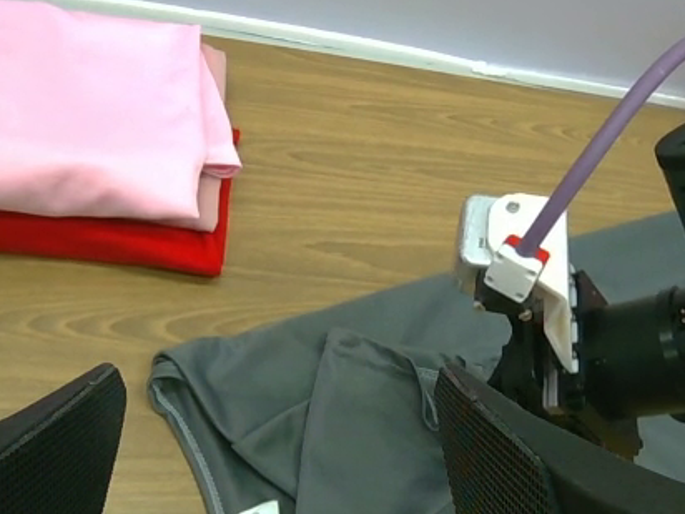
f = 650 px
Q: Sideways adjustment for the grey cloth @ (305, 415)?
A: right: 0.7 cm
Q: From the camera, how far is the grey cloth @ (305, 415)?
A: 41.9 cm
